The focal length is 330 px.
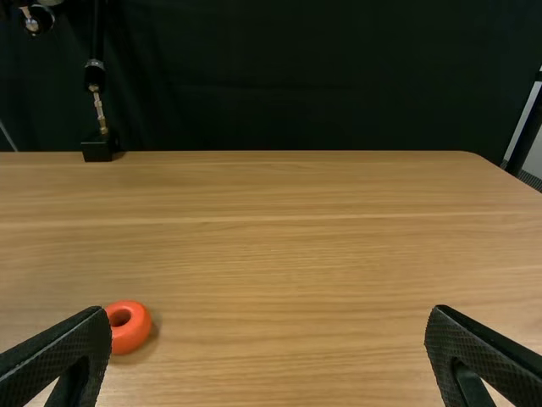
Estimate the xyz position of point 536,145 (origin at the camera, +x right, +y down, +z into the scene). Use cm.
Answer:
(136.3, -30.0, 163.5)

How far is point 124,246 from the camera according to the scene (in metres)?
0.366

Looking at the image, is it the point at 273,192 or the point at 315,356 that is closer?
the point at 315,356

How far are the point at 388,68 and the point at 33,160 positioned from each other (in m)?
0.683

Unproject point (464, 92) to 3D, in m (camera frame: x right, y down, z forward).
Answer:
(0.424, -0.239, 0.694)

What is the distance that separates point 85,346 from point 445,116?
0.808m

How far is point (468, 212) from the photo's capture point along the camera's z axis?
446mm

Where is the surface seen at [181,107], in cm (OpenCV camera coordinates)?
(-17.3, -20.2, 67.7)

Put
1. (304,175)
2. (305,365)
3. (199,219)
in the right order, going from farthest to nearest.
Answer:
(304,175) → (199,219) → (305,365)

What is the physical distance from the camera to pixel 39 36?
0.587 meters

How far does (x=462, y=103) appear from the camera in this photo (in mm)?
704

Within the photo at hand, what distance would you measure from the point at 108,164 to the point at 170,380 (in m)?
0.417

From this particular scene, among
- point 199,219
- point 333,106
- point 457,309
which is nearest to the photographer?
point 457,309

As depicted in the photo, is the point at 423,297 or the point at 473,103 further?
the point at 473,103

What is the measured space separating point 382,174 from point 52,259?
0.475 m

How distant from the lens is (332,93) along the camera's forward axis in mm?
679

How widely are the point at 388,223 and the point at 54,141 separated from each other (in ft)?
2.205

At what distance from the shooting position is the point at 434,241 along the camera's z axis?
1.271 feet

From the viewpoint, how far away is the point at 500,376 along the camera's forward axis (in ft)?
0.212

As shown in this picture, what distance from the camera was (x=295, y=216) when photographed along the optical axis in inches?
16.80

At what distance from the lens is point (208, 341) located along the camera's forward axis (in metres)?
0.264

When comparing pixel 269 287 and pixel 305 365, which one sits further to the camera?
pixel 269 287

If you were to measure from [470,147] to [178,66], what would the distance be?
0.674 meters
